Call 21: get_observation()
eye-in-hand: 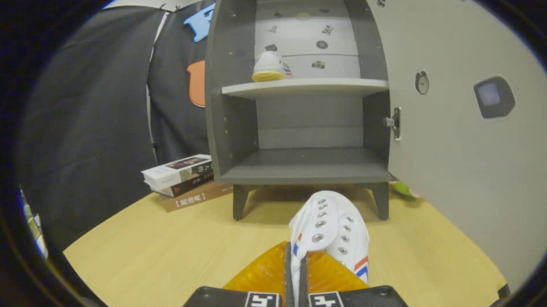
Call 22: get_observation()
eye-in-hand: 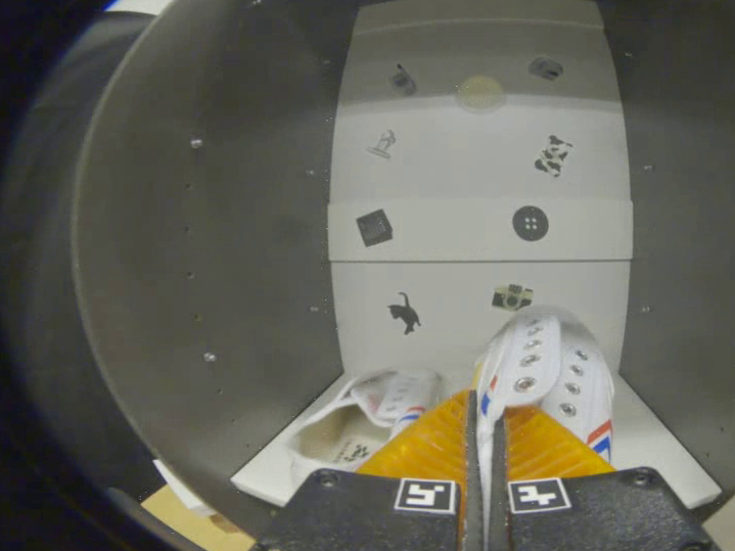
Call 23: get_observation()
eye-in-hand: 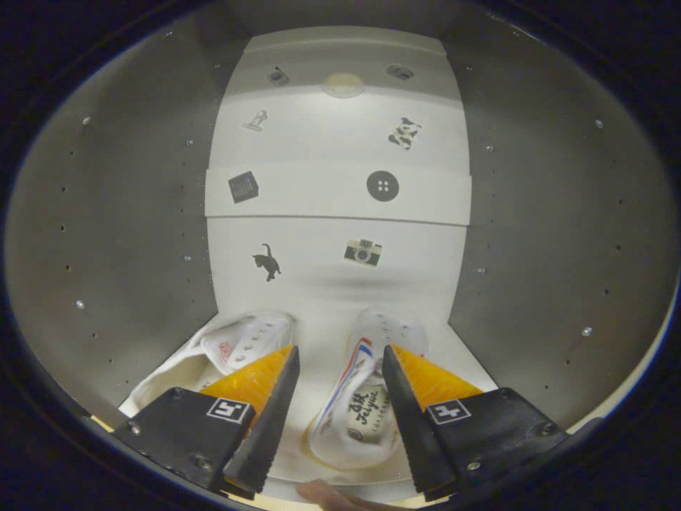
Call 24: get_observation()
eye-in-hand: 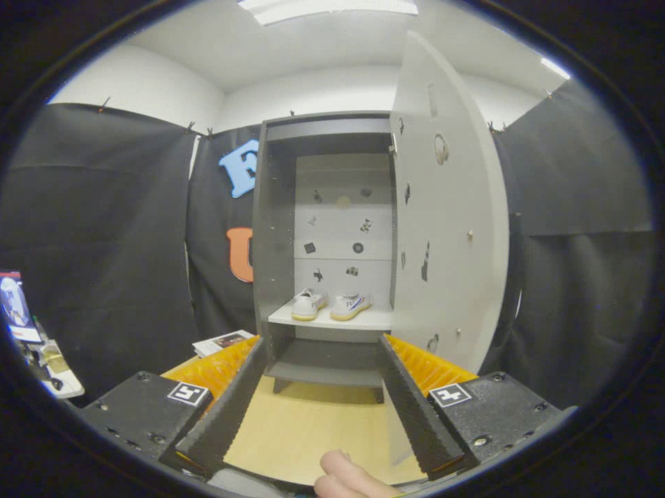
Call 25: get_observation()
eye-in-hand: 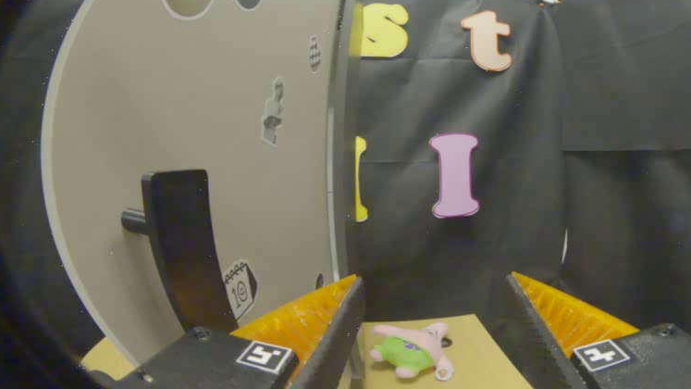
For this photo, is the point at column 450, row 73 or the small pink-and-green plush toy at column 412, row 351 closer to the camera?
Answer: small pink-and-green plush toy at column 412, row 351
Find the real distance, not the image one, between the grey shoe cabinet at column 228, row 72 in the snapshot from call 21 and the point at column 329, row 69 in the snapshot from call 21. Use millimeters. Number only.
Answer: 328
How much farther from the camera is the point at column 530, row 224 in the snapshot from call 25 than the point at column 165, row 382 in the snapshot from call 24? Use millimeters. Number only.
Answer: 884
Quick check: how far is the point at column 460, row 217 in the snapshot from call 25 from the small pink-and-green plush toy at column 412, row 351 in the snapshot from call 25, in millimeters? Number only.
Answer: 570
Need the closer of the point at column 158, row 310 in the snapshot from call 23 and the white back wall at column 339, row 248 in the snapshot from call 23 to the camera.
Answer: point at column 158, row 310 in the snapshot from call 23
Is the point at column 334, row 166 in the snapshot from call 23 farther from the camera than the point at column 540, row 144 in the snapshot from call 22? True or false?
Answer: false
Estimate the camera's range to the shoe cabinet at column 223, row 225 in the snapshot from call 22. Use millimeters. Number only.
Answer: 238
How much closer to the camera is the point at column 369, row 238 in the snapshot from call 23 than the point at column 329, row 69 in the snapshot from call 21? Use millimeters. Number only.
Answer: 268
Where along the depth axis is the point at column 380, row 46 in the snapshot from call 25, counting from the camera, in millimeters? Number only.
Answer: 942
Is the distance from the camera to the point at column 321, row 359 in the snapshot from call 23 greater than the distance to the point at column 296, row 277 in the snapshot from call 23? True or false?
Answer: false
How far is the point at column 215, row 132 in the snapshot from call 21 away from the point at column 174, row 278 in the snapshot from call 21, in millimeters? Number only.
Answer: 296
